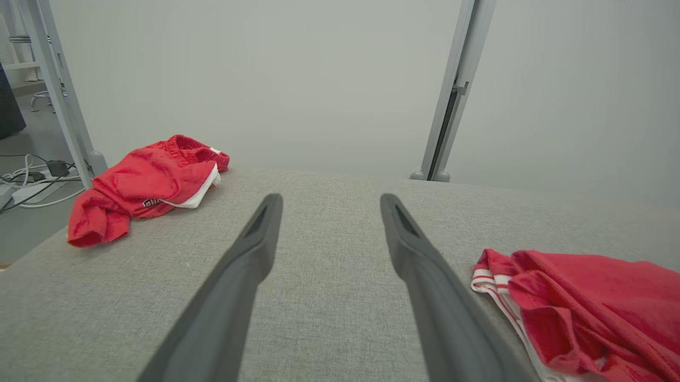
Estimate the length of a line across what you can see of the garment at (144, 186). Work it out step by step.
Real size ≈ 22.1 cm
Opposite edges: (71, 216), (226, 154)
Apparent size = sqrt((226 - 71)^2 + (216 - 154)^2) = 167 px
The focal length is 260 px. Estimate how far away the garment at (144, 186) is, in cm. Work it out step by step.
Distance from the camera = focal length * real size / apparent size = 260 * 22.1 / 167 = 34.4 cm
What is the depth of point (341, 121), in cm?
72.3
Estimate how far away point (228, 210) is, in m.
0.331
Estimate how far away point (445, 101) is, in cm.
69.1
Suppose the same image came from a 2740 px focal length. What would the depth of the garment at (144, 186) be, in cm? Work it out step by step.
Distance from the camera = focal length * real size / apparent size = 2740 * 22.1 / 167 = 362.6 cm
